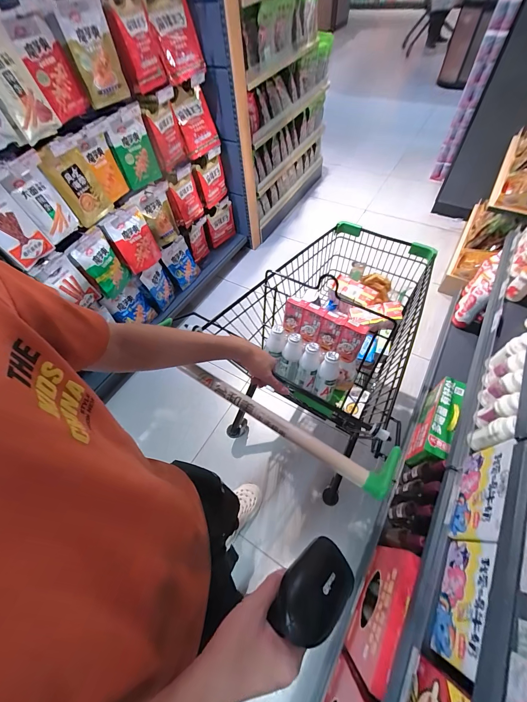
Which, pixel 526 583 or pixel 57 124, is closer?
pixel 526 583

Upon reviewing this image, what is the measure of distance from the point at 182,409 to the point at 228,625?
1.292m

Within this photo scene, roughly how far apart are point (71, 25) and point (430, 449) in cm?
183.8

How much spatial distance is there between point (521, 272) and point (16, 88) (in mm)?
1796

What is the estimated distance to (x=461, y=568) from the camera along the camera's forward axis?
626 mm

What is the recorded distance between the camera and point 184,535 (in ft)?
1.202

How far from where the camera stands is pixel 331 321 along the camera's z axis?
0.637 meters

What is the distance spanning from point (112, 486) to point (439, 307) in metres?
1.923

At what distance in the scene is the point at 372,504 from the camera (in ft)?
3.689

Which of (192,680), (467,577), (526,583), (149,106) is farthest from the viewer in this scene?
(149,106)

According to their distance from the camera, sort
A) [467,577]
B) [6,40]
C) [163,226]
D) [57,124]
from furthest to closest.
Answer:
[163,226] > [57,124] > [6,40] > [467,577]

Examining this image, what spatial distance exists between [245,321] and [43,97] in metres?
1.017

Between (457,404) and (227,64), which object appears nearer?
(457,404)

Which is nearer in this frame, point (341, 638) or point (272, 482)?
point (341, 638)

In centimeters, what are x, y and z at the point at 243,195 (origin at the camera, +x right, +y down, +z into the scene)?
(-12.3, -98.7, 178.1)

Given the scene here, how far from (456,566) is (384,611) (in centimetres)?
23.5

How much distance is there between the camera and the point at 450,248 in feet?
6.638

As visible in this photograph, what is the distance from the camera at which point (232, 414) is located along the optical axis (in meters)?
1.432

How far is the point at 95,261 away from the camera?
123.1 cm

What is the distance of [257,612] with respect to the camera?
291mm

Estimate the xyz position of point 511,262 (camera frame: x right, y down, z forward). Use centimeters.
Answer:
(104.3, -37.3, 118.6)

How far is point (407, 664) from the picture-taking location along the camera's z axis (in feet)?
1.942

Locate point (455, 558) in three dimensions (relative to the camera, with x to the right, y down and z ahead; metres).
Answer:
(0.446, 0.483, 0.655)
